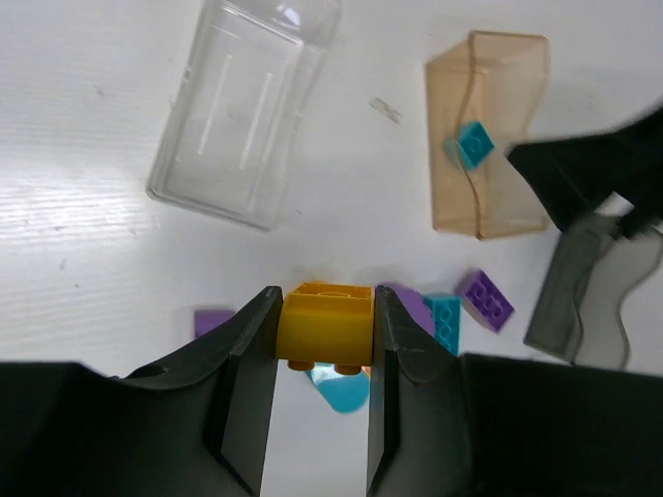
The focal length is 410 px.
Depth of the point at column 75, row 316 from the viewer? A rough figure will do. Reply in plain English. Depth: 0.28 metres.
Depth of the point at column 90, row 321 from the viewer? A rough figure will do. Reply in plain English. Depth: 0.29 metres.
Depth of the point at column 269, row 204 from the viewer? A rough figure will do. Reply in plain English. Depth: 0.33 metres.
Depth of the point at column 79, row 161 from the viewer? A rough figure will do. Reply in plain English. Depth: 0.27 metres.
